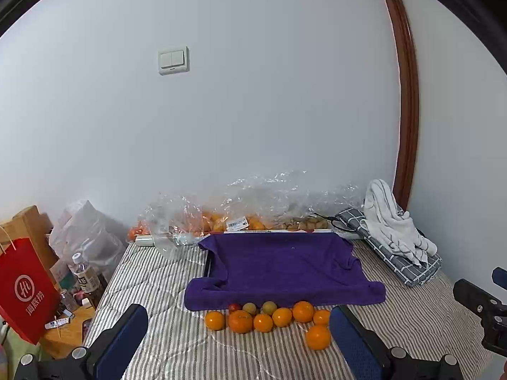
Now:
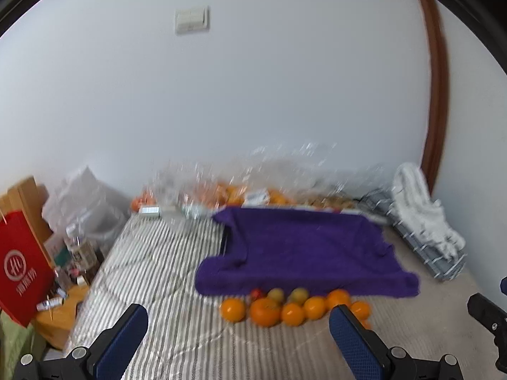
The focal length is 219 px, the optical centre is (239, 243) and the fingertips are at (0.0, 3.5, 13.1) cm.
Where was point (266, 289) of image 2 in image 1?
[242, 303]
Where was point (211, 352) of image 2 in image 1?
[198, 354]
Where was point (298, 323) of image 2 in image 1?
[268, 330]
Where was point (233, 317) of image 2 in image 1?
[214, 326]
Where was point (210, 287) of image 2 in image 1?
[196, 303]
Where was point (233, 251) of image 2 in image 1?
[215, 273]
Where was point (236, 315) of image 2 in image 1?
[217, 324]
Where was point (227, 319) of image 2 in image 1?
[209, 328]
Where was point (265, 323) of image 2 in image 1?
[240, 330]
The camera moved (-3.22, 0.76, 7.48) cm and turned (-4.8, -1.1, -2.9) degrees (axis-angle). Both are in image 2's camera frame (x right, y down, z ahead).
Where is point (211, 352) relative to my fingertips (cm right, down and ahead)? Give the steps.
Same point in image 1: (198, 354)
Lens distortion: too large to triangulate
Estimated depth ≈ 24.9 cm
Right of the camera ≈ -3.4 cm
Down from the camera ≈ 13.7 cm
From the fingertips = (right, down, depth) - fingertips = (-3.4, 13.7, 24.9) - (0.0, 3.5, 13.1) = (-3.4, 10.2, 11.8) cm
Is that point where the fingertips would close? no
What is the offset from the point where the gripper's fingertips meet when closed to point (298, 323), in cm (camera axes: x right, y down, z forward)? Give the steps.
Same point in image 1: (268, 330)
Lens distortion: too large to triangulate
Estimated depth ≈ 26.9 cm
Right of the camera ≈ 7.9 cm
Down from the camera ≈ 10.6 cm
From the fingertips = (right, down, depth) - fingertips = (7.9, 10.6, 26.9) - (0.0, 3.5, 13.1) = (7.9, 7.1, 13.8) cm
Is that point where the fingertips would close? no
